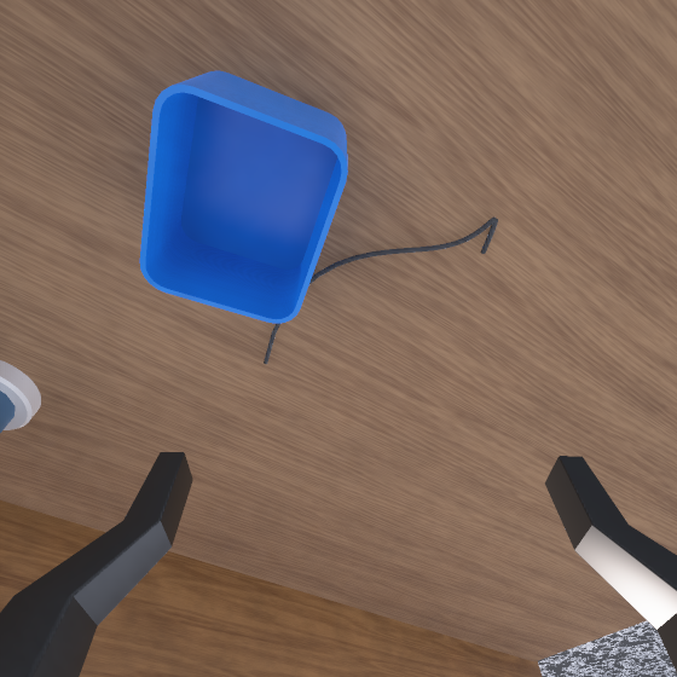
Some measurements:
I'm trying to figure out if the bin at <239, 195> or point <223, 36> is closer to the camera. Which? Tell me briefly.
It looks like point <223, 36> is nearer.
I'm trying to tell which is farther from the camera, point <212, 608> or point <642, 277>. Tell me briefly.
Point <212, 608> is more distant.
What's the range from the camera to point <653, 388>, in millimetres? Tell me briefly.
Close to 435 mm.
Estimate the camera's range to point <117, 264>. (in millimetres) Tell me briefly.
Looks like 357 mm.
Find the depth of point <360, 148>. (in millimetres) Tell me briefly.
Point <360, 148> sits about 301 mm away.
